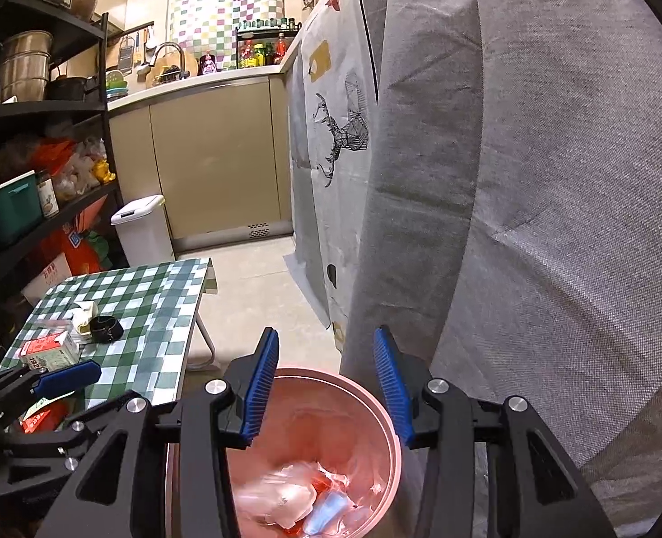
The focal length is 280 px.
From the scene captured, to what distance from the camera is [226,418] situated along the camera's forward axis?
67 millimetres

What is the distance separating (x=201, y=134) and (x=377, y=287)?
3.623ft

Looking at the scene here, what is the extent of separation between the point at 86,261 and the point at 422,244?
1.11 metres

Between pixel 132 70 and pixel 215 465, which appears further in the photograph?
pixel 132 70

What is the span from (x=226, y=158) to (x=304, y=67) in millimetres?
724

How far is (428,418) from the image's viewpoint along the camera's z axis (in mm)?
69

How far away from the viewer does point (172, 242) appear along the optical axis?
118.7cm

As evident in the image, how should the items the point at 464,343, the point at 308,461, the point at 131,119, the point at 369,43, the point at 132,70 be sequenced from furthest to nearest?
the point at 132,70
the point at 131,119
the point at 308,461
the point at 369,43
the point at 464,343

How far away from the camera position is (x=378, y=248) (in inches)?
10.71

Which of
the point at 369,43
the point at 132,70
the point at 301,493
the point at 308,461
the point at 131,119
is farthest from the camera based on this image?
the point at 132,70

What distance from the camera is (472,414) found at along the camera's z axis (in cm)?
6.3

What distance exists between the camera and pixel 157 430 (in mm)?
61

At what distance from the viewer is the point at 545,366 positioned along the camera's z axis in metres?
0.12

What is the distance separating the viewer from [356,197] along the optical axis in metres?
0.42

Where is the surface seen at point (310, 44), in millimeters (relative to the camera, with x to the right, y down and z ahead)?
(-36, -430, 400)

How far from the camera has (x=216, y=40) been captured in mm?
1180

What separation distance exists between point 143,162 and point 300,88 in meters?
0.84

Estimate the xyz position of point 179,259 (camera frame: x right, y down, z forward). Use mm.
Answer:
(-719, -45, 1183)

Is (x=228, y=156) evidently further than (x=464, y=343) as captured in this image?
Yes

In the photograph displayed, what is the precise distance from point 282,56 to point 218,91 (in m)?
0.58

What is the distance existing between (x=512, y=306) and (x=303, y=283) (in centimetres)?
87.3

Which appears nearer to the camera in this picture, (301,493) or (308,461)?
(301,493)

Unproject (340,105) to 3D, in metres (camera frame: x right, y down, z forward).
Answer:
(0.016, -0.254, 0.379)
